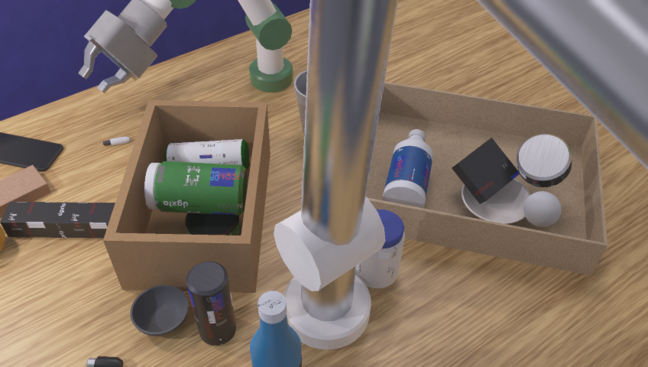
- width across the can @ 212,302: 0.051 m
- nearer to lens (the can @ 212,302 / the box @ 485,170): the can
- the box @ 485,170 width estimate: 0.086 m
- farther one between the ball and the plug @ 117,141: the plug
